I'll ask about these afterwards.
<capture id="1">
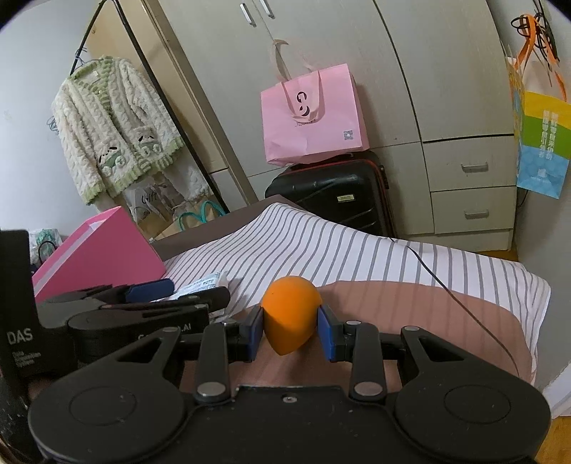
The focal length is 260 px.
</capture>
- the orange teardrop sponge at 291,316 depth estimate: 13.4 centimeters
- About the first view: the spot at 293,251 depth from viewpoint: 26.0 centimeters
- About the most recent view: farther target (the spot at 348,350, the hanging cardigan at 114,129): the hanging cardigan at 114,129
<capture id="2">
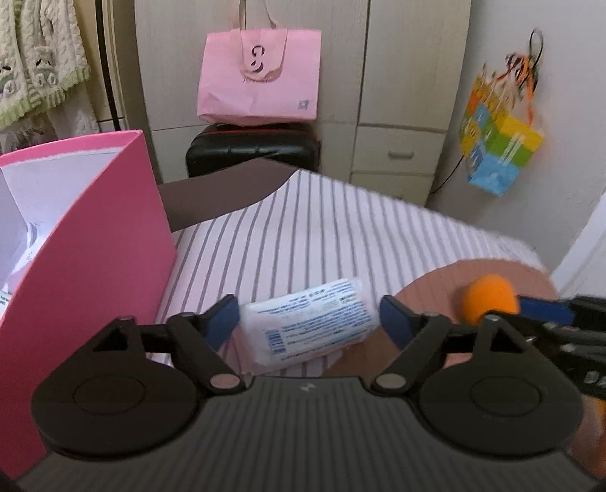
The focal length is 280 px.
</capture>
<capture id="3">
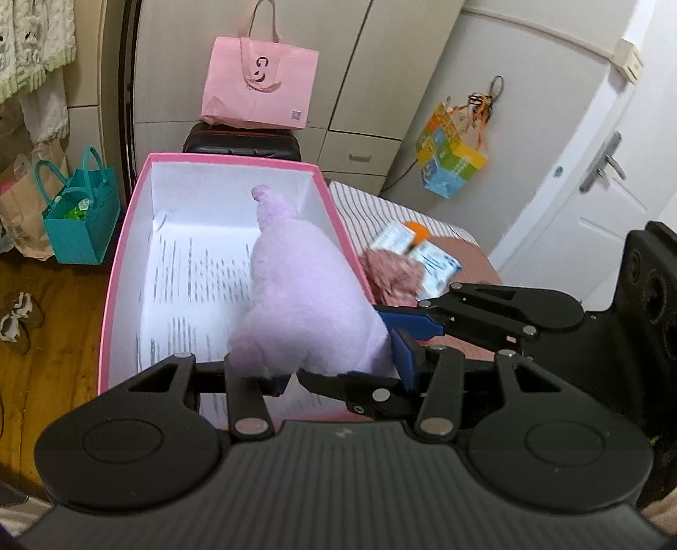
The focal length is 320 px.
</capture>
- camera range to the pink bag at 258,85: 76.7 centimeters
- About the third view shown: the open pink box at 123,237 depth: 20.9 centimeters
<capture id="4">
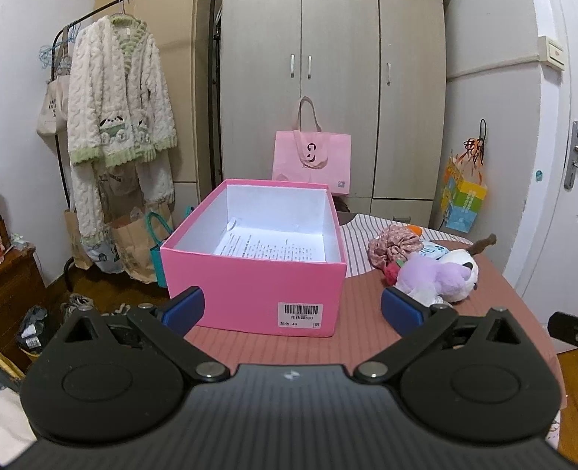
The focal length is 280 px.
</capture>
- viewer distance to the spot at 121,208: 137.1 centimeters
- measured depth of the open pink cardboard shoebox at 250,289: 28.9 centimeters
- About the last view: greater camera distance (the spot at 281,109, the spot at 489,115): the spot at 281,109
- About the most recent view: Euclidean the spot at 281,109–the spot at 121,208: 103.9 centimeters
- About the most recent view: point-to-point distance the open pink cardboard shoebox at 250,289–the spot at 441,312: 22.4 centimeters
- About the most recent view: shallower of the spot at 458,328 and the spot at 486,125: the spot at 458,328
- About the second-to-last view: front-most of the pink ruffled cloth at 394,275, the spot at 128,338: the spot at 128,338
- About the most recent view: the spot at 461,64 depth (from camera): 89.0 centimeters
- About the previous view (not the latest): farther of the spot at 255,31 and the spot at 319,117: the spot at 319,117
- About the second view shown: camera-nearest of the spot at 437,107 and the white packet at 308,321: the white packet at 308,321
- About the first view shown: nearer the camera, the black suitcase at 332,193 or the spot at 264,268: the spot at 264,268
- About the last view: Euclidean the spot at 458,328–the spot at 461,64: 134.5 centimeters
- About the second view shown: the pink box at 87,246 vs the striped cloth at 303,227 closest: the pink box
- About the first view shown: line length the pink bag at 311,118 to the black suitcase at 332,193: 22.6 centimeters
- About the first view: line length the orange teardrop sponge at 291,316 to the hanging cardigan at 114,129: 117.4 centimeters
